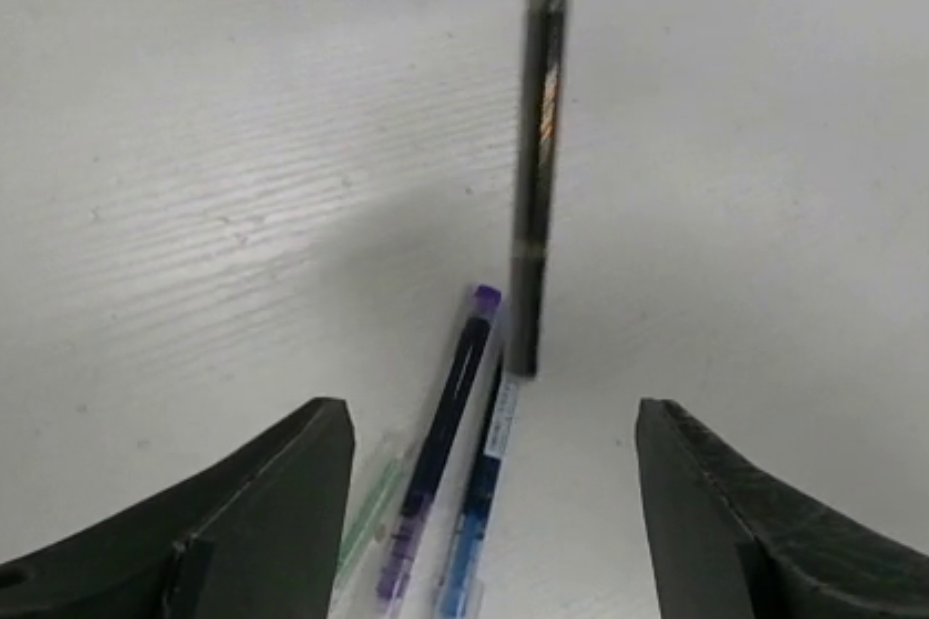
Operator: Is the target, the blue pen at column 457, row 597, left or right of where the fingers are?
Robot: left
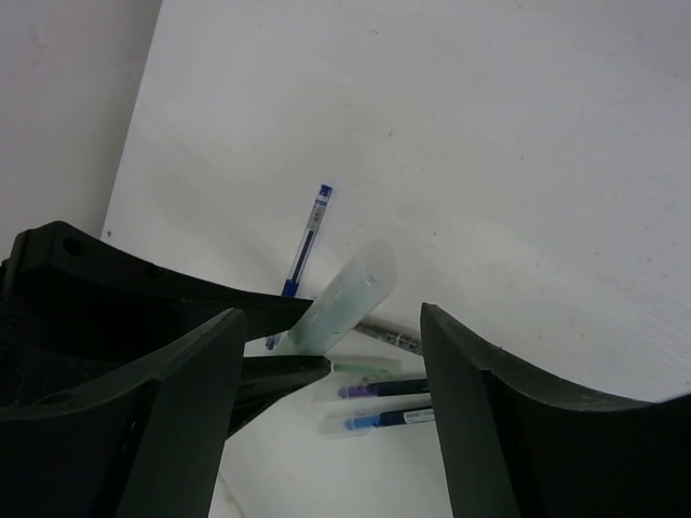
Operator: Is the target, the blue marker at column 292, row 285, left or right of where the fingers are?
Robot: left
